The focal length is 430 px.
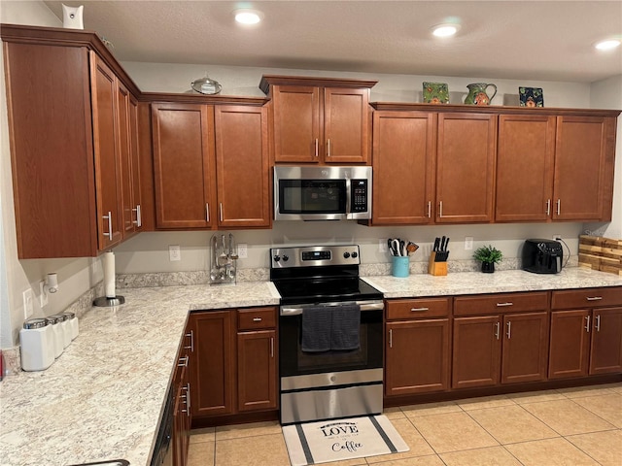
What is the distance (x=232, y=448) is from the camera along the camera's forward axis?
106 inches

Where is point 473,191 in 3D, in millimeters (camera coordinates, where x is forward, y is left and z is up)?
(3416, -1299, 330)

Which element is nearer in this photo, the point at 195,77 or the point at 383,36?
the point at 383,36

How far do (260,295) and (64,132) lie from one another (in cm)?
159

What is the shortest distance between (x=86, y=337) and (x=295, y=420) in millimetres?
1513

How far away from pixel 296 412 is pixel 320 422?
181 mm

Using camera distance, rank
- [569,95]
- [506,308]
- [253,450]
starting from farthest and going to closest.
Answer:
[569,95]
[506,308]
[253,450]

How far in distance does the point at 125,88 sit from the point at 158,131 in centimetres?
48

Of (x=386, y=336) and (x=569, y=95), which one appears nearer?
(x=386, y=336)

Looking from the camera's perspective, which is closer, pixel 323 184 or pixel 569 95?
pixel 323 184

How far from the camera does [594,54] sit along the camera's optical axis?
3068 millimetres

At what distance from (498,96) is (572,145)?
731mm

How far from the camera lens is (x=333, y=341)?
2.88 meters

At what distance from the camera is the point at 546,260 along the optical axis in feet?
11.8

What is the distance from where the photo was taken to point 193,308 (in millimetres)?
2711

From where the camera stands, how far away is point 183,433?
2143 millimetres

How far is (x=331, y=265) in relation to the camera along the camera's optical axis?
11.4 ft

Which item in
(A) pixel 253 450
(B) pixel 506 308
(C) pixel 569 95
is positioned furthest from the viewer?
(C) pixel 569 95

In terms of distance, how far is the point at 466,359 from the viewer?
3182 millimetres

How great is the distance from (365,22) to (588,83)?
8.65 feet

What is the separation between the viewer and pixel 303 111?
3.04 metres

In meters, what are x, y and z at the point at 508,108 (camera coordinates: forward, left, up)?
(3.39, -1.57, 0.99)

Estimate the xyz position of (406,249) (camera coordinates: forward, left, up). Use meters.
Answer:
(3.55, -0.79, -0.13)
